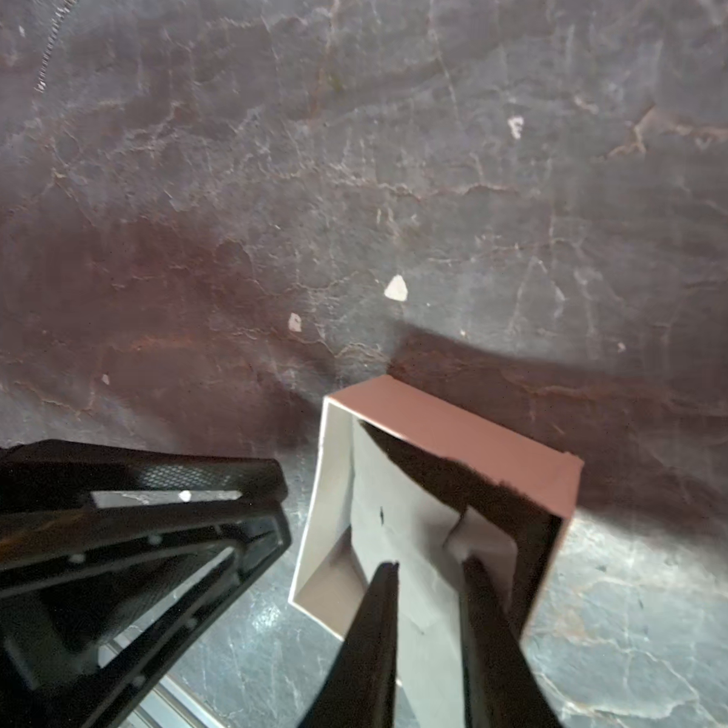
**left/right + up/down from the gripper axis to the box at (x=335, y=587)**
Left 30mm, then down 38mm.

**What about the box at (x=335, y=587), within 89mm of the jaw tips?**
Yes.

